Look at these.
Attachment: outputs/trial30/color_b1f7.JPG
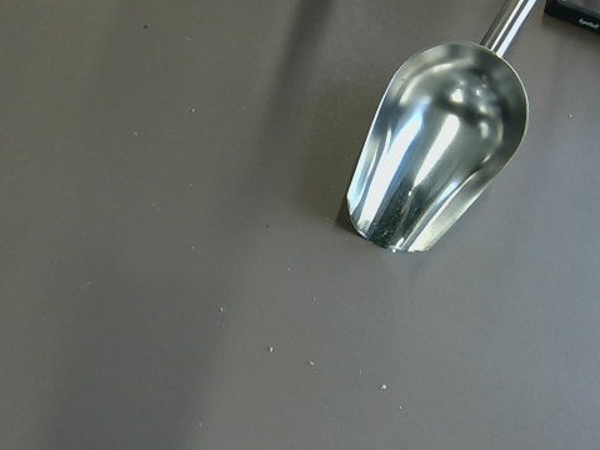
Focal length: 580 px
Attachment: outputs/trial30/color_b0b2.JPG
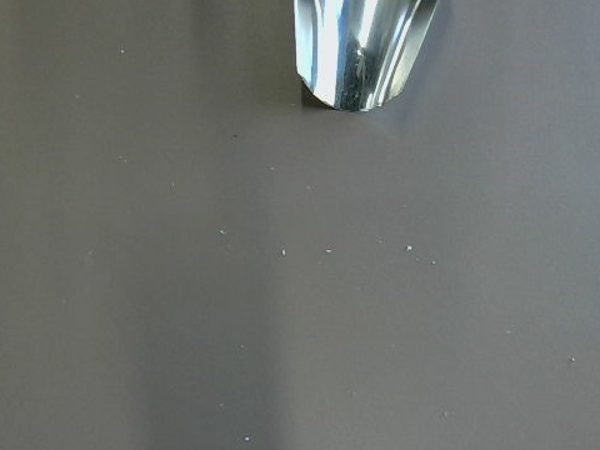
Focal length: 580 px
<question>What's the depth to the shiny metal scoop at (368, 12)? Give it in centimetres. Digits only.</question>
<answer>36.0</answer>
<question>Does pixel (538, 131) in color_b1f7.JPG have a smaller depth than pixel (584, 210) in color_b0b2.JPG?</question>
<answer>nope</answer>
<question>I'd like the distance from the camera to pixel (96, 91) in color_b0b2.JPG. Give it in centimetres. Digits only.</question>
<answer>39.2</answer>
